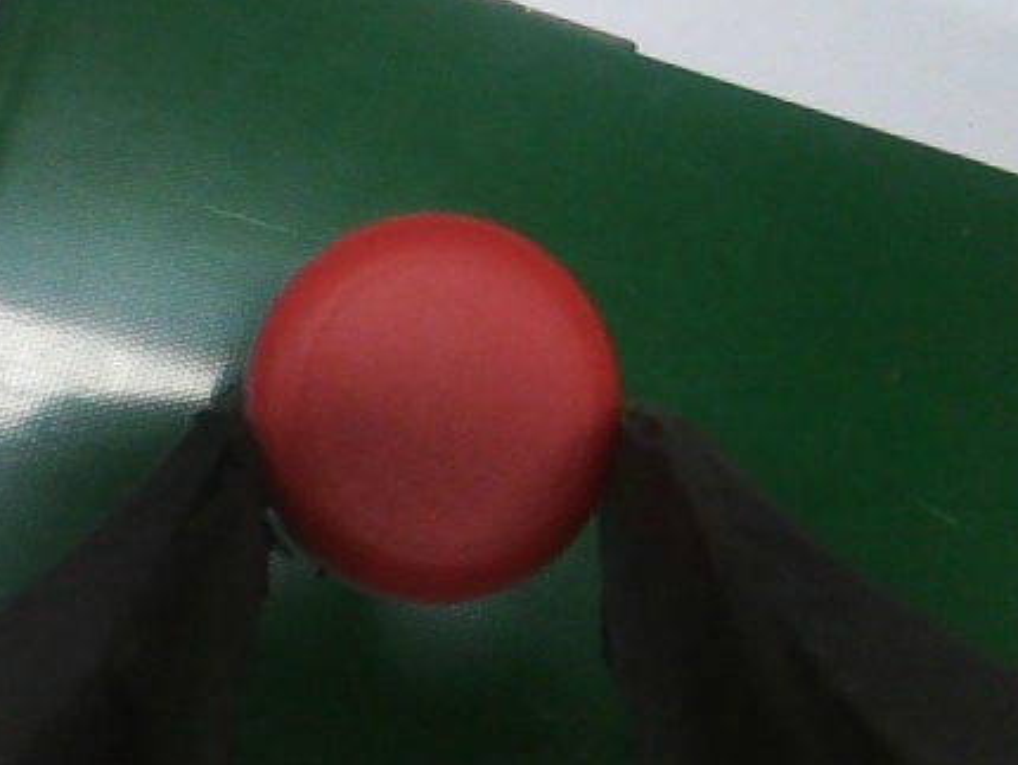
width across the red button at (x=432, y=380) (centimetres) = 4
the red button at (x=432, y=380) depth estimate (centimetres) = 12
